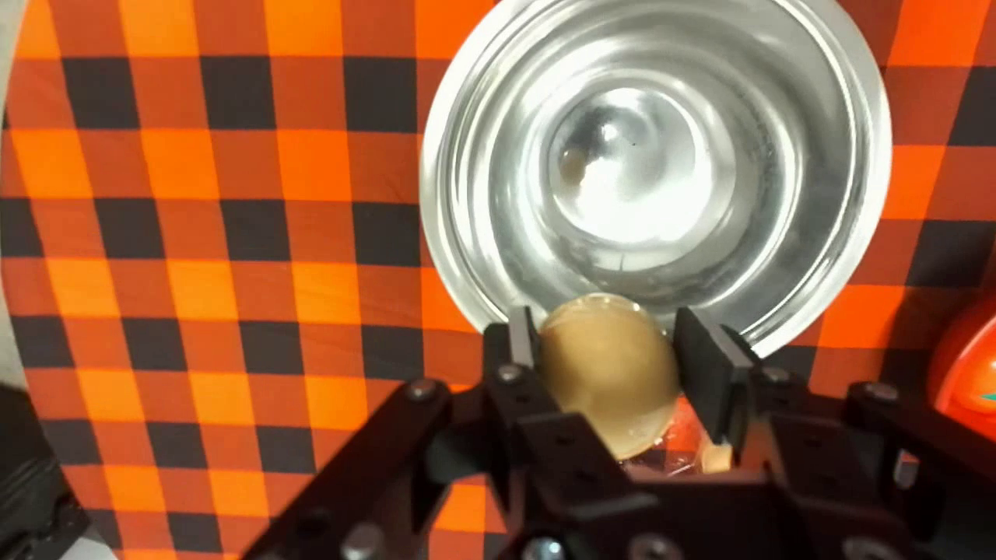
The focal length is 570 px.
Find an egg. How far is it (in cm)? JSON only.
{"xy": [610, 374], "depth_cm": 14.7}
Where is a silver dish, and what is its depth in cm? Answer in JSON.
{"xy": [638, 202], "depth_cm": 32.0}
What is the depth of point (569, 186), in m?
0.32
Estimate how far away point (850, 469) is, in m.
0.09
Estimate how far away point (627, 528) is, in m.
0.08
